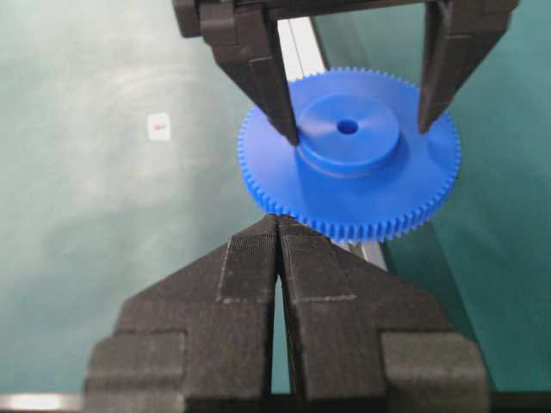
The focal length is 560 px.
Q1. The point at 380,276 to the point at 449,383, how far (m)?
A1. 0.031 metres

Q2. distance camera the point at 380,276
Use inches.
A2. 4.2 inches

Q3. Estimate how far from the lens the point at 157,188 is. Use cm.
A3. 41.8 centimetres

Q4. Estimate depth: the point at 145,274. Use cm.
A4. 37.4 centimetres

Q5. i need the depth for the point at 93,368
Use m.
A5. 0.079 metres

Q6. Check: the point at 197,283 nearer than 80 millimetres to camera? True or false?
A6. false

